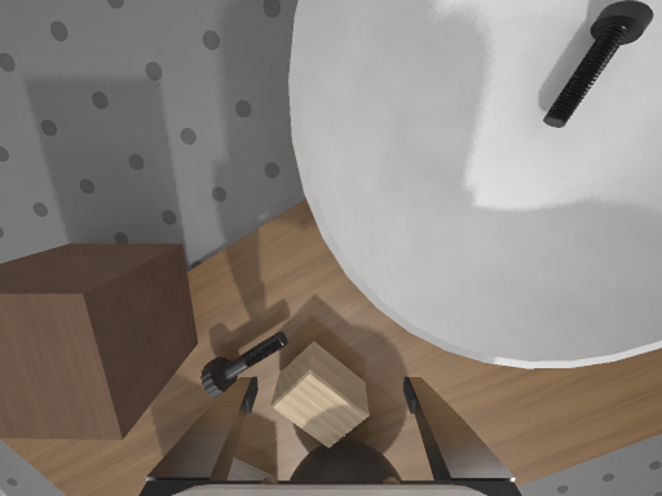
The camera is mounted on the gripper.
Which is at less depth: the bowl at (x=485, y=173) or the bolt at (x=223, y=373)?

the bowl

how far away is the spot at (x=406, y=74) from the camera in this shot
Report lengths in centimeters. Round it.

roughly 11 centimetres

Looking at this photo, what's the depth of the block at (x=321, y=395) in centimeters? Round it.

roughly 13 centimetres

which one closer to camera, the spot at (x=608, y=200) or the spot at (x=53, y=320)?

the spot at (x=53, y=320)

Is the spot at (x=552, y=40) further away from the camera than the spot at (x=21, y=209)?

no

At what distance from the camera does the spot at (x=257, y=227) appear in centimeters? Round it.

roughly 14 centimetres

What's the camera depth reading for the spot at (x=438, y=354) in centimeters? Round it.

roughly 15 centimetres

